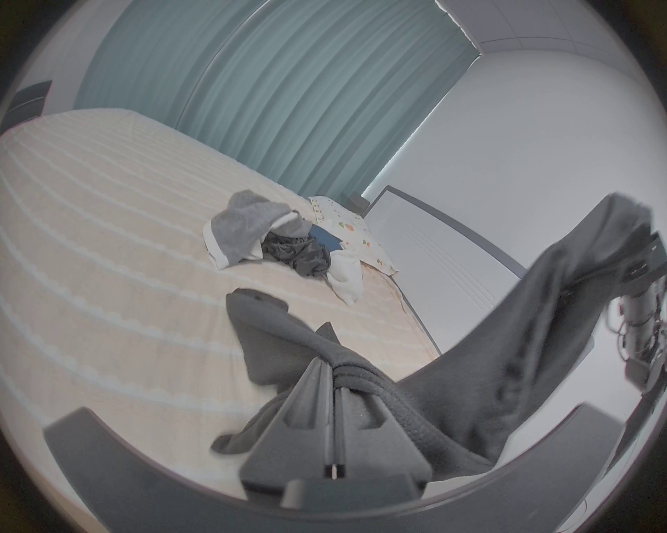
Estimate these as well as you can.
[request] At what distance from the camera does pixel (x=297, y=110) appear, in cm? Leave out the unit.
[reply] 111
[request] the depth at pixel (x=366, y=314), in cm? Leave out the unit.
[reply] 53
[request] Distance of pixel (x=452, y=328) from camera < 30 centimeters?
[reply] no
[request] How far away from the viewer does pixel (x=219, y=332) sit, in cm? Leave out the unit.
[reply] 22
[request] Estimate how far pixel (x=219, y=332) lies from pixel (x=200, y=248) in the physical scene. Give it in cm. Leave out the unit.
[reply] 18
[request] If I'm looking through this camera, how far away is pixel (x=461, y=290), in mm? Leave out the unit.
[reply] 605
